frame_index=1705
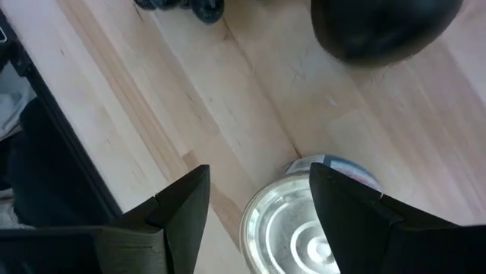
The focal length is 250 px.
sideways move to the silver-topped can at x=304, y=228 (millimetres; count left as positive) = -22
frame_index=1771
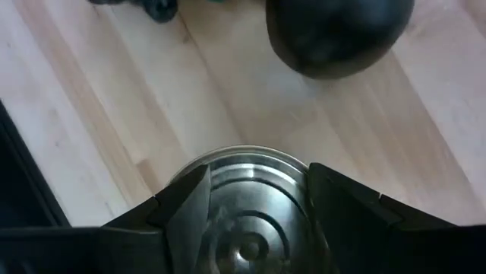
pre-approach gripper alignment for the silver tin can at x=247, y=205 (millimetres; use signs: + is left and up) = [8, -10]
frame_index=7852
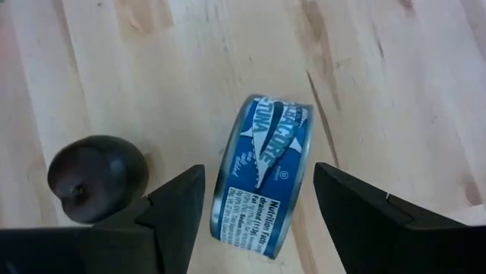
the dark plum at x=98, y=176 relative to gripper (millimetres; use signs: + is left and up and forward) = [96, -19, 32]
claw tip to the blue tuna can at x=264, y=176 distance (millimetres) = 9
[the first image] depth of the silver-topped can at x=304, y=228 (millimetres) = 125
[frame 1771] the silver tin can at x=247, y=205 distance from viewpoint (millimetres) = 107
